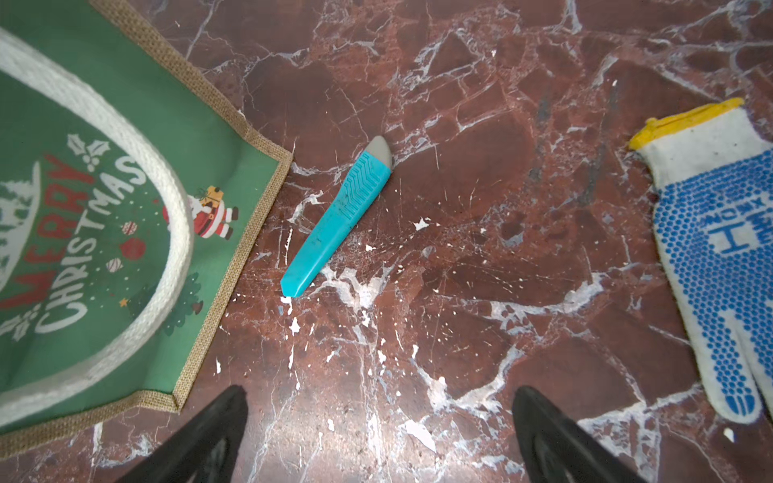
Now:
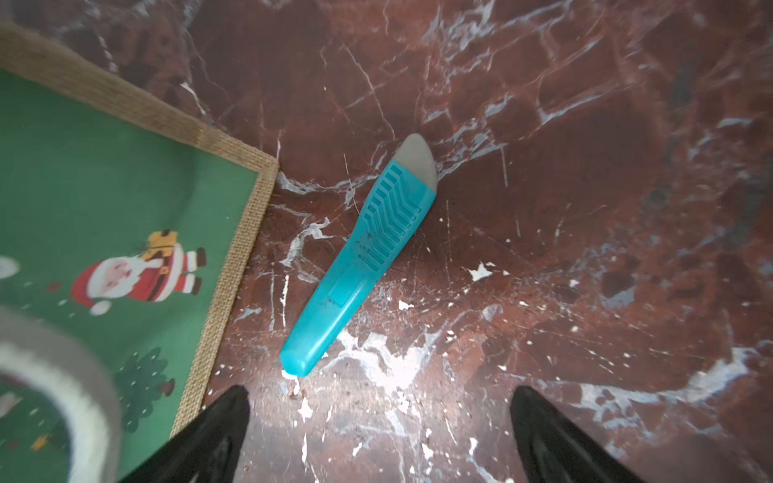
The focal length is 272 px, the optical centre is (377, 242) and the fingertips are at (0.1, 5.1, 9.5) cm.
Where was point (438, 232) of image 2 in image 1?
[394, 198]
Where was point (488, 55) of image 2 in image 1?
[427, 93]
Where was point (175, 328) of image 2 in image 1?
[210, 261]
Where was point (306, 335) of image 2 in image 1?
[300, 265]
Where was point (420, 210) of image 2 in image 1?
[379, 180]
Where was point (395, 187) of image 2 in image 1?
[364, 166]
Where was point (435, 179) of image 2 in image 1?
[391, 163]
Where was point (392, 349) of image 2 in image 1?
[360, 279]
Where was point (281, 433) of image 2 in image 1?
[275, 345]
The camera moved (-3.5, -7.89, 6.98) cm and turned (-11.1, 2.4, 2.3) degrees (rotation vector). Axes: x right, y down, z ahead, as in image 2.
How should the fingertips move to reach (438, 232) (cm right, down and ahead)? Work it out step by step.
Match in image 1: (394, 198)
Lens distortion: small
With the camera's turn undone = (394, 198) rotated by (11.1, -2.4, -2.3) degrees = (380, 141)
Parallax in y = 141 − 232 = -91 px
Pixels from centre = 141 − 242 = -101 px
Depth = (focal length × move down − pixels from centre × move ahead) ÷ parallax = (272 × (-7.89) − (-101) × 6.98) ÷ (-91) = (-2146.08 − (-704.98)) ÷ (-91) = -1441.1 ÷ (-91) = 15.8 cm
Right of the camera = (x − centre x) × depth ÷ focal length = (438 − 377) × 15.8 ÷ 272 = 3.5 cm
Down from the camera = (y − centre y) × depth ÷ focal length = (232 − 242) × 15.8 ÷ 272 = -0.6 cm
Offset = (right, down, depth) − fingertips = (3.5, -0.6, 15.8) − (0.1, 5.1, 9.5) = (3.4, -5.7, 6.3) cm
Would closing now pinch that exact spot? no
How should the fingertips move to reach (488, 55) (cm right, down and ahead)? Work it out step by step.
Match in image 1: (427, 93)
Lens distortion: small
With the camera's turn undone = (427, 93) rotated by (11.1, -2.4, -2.3) degrees = (414, 15)
Parallax in x = 414 − 488 = -74 px
Pixels from centre = 414 − 377 = 37 px
Depth = (focal length × move right − pixels from centre × move ahead) ÷ parallax = (272 × (-3.5) − 37 × 6.98) ÷ (-74) = (-952 − 258.26) ÷ (-74) = -1210.26 ÷ (-74) = 16.4 cm
Right of the camera ≈ 6.8 cm
Down from the camera ≈ -10.5 cm
Offset = (right, down, depth) − fingertips = (6.8, -10.5, 16.4) − (0.1, 5.1, 9.5) = (6.7, -15.6, 6.9) cm
Would closing now pinch that exact spot? no
